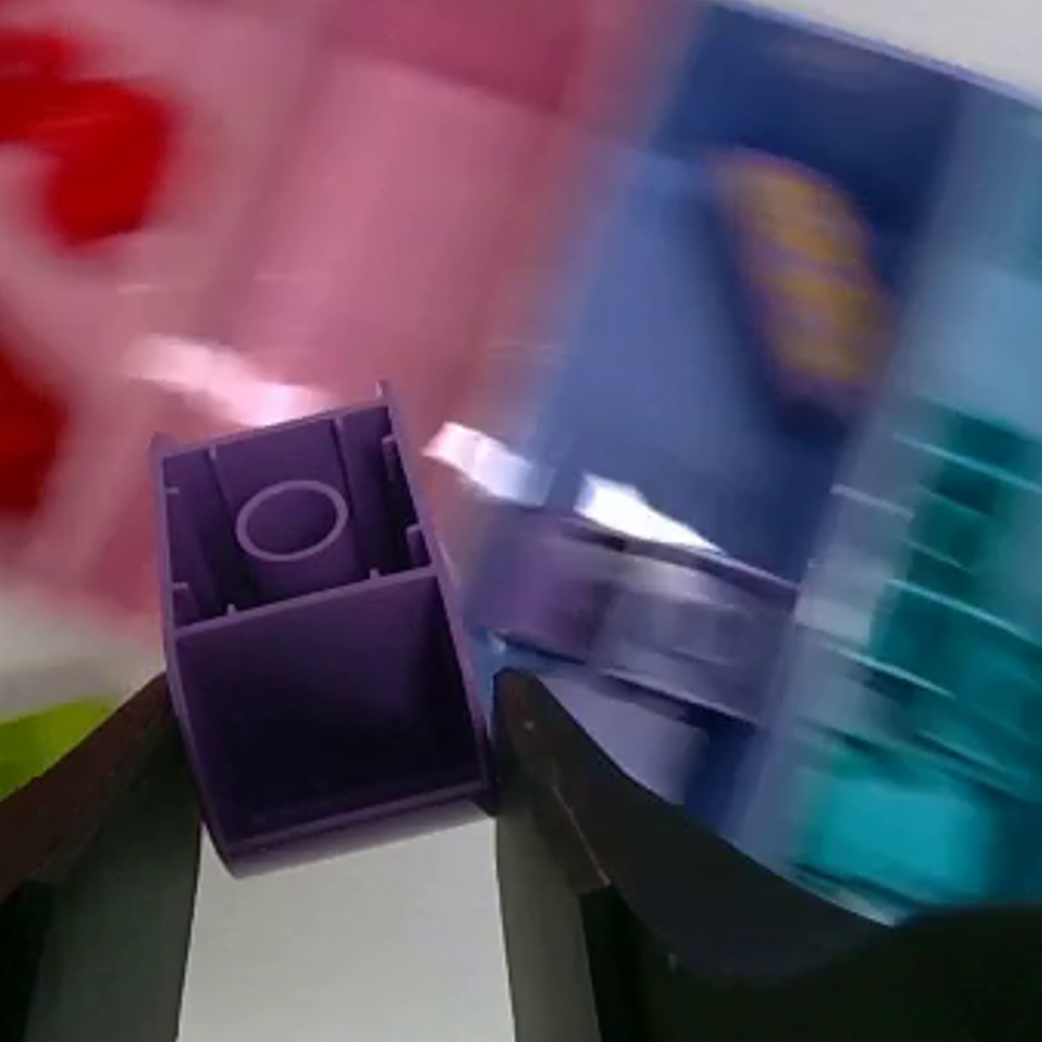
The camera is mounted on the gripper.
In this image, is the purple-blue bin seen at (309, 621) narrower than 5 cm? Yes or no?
yes
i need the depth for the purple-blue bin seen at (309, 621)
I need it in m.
approx. 0.13 m
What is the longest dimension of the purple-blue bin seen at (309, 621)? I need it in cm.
approx. 5 cm
